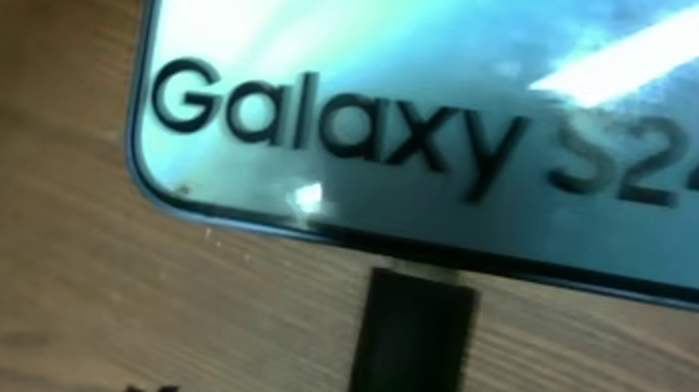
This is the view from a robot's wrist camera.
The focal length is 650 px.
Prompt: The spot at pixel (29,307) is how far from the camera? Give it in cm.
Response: roughly 28 cm

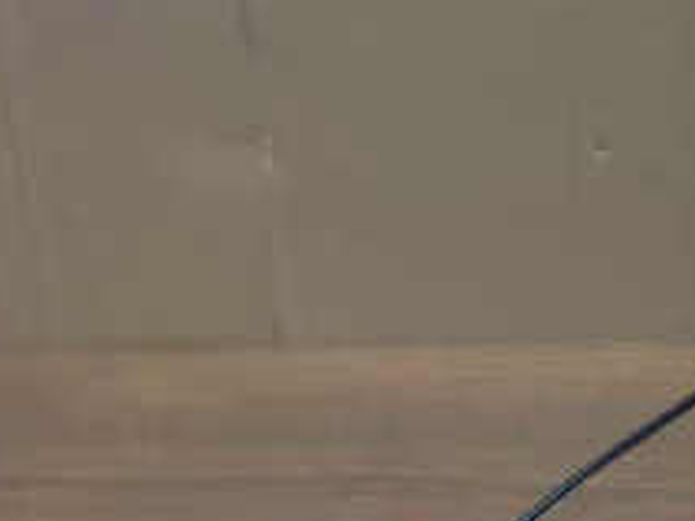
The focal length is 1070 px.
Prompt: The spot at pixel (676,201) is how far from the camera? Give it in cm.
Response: roughly 58 cm

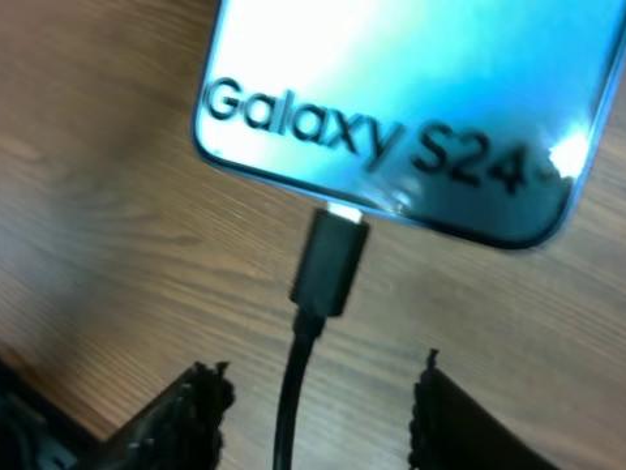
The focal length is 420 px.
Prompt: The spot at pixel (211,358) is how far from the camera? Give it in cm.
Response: roughly 33 cm

